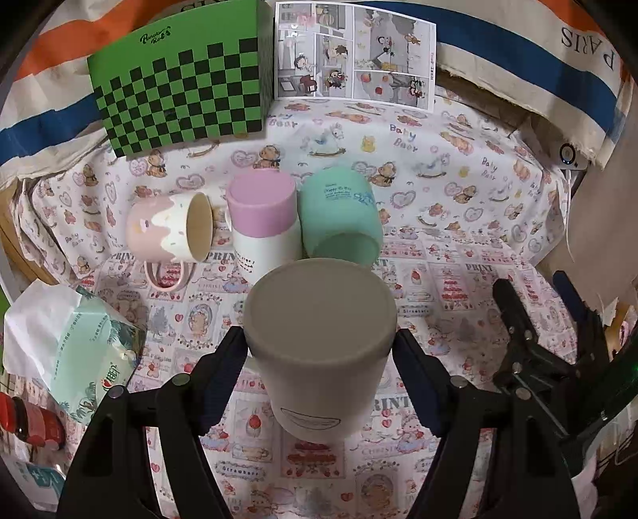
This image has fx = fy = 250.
which nearer the green box near 180,84 or the cloth near 459,280 = green box
nearest to cam (the grey cup near 319,343|the green cup near 339,216) = grey cup
the pink cup near 170,232 depth estimate (meters) = 0.219
the surface at 451,226 vs the surface at 255,452 nearer camera = surface at 255,452
closest to lens, the surface at 522,216 or the surface at 305,129 = surface at 305,129
sensor-to-surface at 143,315 distance (meters) = 0.229
